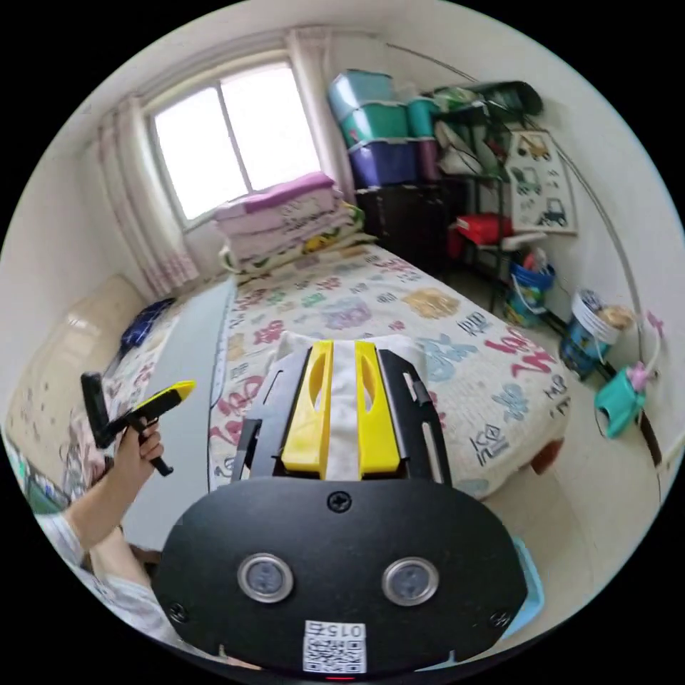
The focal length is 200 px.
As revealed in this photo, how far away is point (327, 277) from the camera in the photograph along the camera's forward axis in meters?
1.059

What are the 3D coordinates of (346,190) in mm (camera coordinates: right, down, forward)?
(48, -1397, 1496)

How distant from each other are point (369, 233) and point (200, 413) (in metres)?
1.647

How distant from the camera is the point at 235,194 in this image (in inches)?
63.02

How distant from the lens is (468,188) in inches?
49.36

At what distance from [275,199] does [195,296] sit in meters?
1.184

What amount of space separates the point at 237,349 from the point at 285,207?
0.948 metres

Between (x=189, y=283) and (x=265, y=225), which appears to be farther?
(x=189, y=283)

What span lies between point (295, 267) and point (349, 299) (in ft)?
2.109

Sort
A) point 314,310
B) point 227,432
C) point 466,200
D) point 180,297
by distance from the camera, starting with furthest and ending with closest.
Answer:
1. point 180,297
2. point 466,200
3. point 314,310
4. point 227,432

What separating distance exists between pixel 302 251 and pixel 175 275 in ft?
4.779

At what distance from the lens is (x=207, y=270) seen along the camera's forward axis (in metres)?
1.792

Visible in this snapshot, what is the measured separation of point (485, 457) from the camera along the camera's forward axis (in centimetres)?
30.9

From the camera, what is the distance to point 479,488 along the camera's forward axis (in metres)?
0.282

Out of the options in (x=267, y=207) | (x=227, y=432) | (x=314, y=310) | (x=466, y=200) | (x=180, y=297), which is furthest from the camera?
(x=180, y=297)

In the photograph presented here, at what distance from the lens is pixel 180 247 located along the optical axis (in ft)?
4.778

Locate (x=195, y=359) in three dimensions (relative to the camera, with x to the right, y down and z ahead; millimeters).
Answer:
(-678, 58, 798)

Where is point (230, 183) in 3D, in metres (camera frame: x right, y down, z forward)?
(-1.161, -1.702, 1.502)

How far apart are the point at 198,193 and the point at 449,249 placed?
258.1 centimetres

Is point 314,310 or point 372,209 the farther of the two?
point 372,209

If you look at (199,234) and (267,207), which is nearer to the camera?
(267,207)

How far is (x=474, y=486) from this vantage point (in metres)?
0.285

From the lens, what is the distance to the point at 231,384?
25.80 inches
